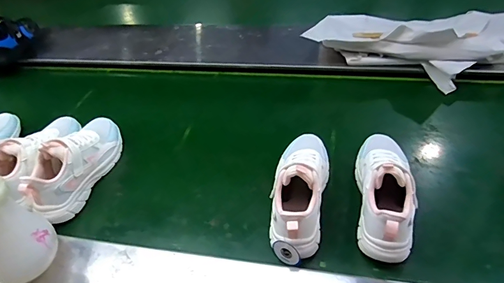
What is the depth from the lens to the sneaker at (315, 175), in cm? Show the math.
Edge pixels: (307, 133), (289, 264)
Real size across the view ≈ 23.2 cm
Size in pixels = √((307 - 289)² + (264 - 133)²) = 132 px
Focal length ≈ 370 px
Depth = focal length × real size / size in pixels = 370 × 23.2 / 132 = 65.0 cm
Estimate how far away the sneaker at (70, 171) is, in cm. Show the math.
Edge pixels: (107, 118), (37, 212)
Real size across the view ≈ 23.7 cm
Size in pixels = √((107 - 37)² + (212 - 118)²) = 117 px
Depth = focal length × real size / size in pixels = 370 × 23.7 / 117 = 74.9 cm
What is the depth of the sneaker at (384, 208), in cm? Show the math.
Edge pixels: (384, 135), (388, 263)
Real size across the view ≈ 21.8 cm
Size in pixels = √((388 - 384)² + (263 - 135)²) = 128 px
Depth = focal length × real size / size in pixels = 370 × 21.8 / 128 = 63.0 cm
